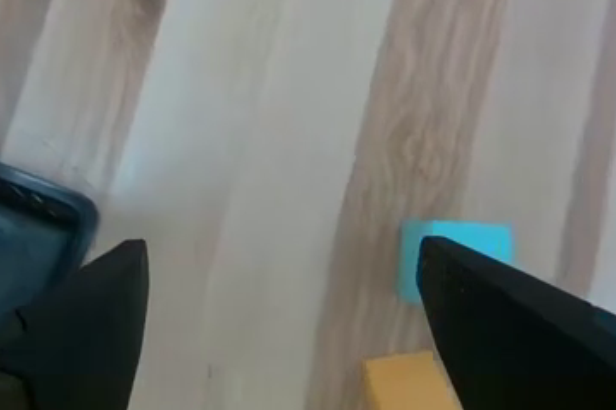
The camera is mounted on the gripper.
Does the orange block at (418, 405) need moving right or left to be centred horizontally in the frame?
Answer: Left
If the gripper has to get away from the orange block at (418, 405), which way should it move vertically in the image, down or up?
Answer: Up
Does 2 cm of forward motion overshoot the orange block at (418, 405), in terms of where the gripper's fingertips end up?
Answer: No
